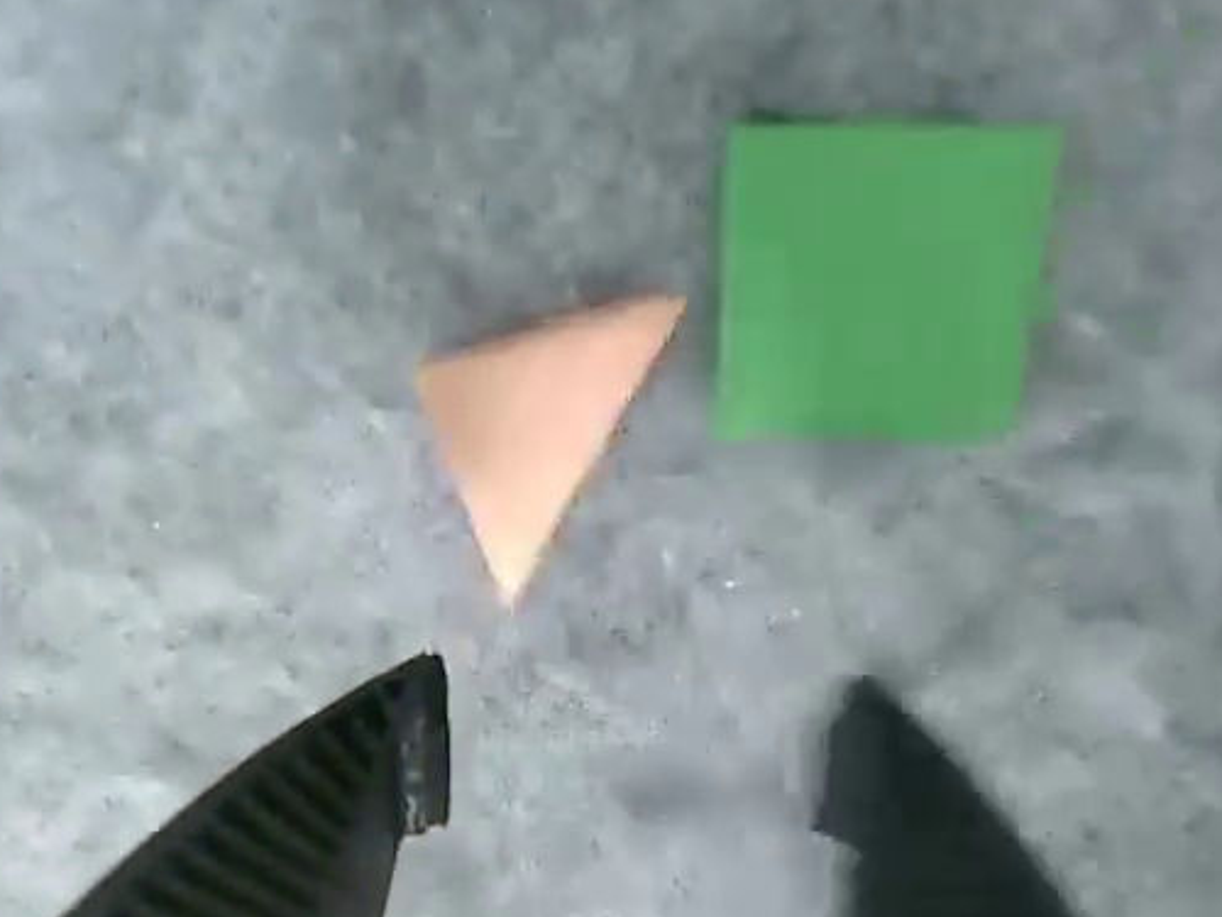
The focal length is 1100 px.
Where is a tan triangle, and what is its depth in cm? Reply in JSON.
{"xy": [536, 421], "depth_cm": 14.4}
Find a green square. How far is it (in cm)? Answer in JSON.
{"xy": [883, 282], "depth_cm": 12.8}
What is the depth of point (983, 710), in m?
0.158
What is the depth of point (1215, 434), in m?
0.141
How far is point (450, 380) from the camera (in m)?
0.143
